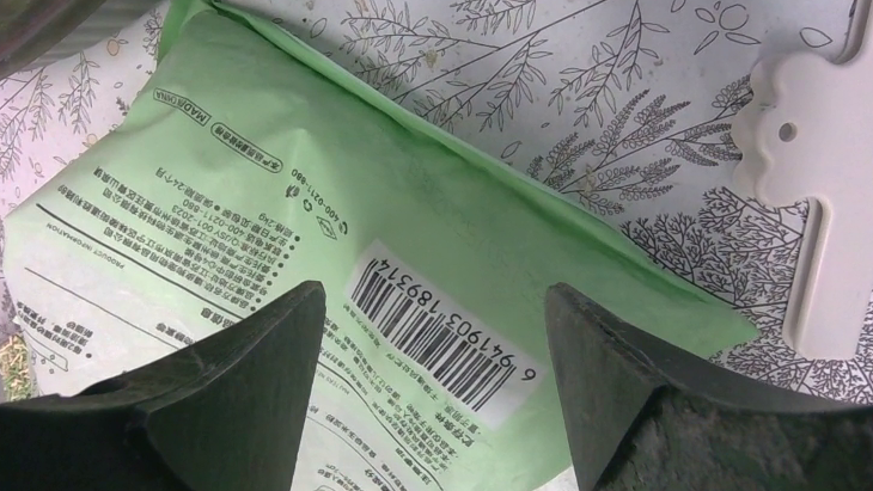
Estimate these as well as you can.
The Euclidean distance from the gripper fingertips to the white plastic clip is 12.3 centimeters.
